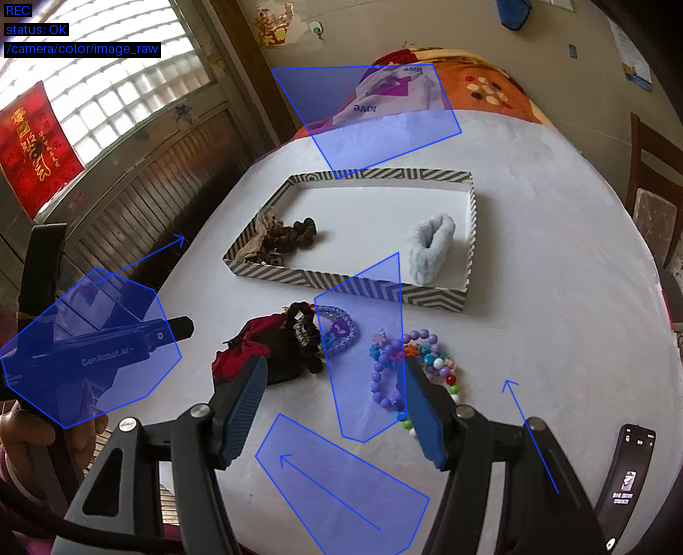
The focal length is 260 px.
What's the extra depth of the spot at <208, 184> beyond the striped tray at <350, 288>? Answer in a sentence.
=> The additional distance from the camera to the spot at <208, 184>, beyond the striped tray at <350, 288>, is 0.352 m.
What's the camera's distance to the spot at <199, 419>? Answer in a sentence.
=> The camera is separated from the spot at <199, 419> by 0.068 m.
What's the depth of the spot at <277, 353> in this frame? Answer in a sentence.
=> Relative to the camera, the spot at <277, 353> sits at a depth of 0.241 m.
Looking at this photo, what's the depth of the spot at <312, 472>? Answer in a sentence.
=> The range from the camera to the spot at <312, 472> is 0.194 m.
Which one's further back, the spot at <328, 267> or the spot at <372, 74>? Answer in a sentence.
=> In this photo, of the spot at <328, 267> and the spot at <372, 74>, the more distant one is the spot at <372, 74>.
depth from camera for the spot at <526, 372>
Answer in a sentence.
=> The depth of the spot at <526, 372> is 0.184 m.
